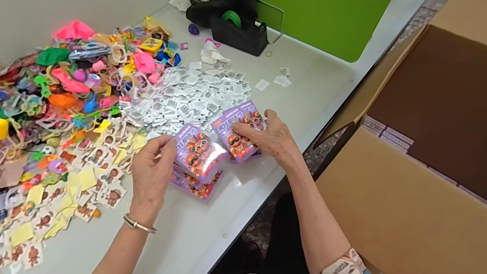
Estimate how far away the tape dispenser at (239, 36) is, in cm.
57.3
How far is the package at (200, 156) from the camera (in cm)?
37.2
